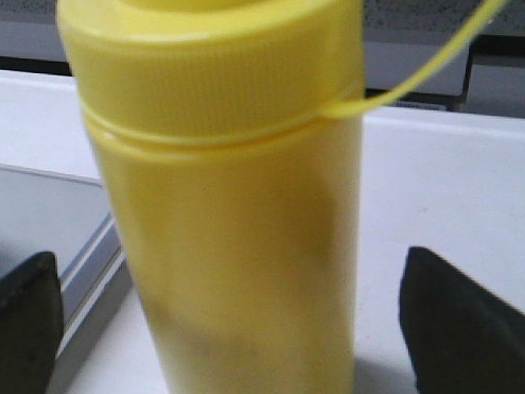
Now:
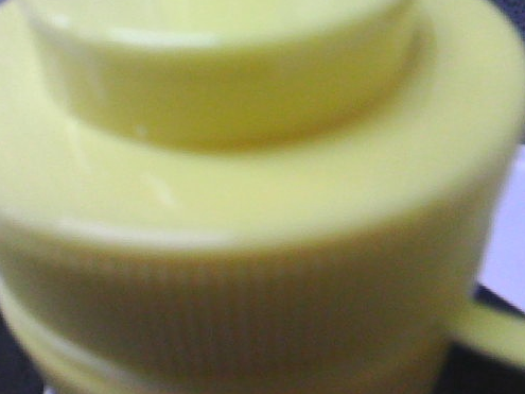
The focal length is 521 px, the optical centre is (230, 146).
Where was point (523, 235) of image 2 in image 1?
[466, 181]
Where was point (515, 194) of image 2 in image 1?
[461, 151]
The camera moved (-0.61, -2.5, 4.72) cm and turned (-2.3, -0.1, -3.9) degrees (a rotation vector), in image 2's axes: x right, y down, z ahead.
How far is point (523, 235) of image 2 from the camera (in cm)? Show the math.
Same point in image 1: (466, 181)
Lens distortion: small
With the camera's turn undone = (466, 181) rotated by (2.3, 0.1, 3.9) degrees = (464, 176)
Disparity in x = 464 - 523 = -59 px
Pixels from centre = 464 - 230 = 234 px
Depth = (focal length * move right - pixels from centre * move ahead) / disparity = (521 * (-0.61) - 234 * 4.72) / (-59) = (-317.81 - 1104.48) / (-59) = -1422.29 / (-59) = 24.1 cm
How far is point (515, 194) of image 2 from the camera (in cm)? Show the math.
Same point in image 1: (461, 151)
Lens distortion: small
With the camera's turn undone = (461, 151) rotated by (2.3, 0.1, 3.9) degrees = (462, 146)
Disparity in x = 462 - 515 = -53 px
Pixels from centre = 462 - 230 = 232 px
Depth = (focal length * move right - pixels from centre * move ahead) / disparity = (521 * (-0.61) - 232 * 4.72) / (-53) = (-317.81 - 1095.04) / (-53) = -1412.85 / (-53) = 26.7 cm
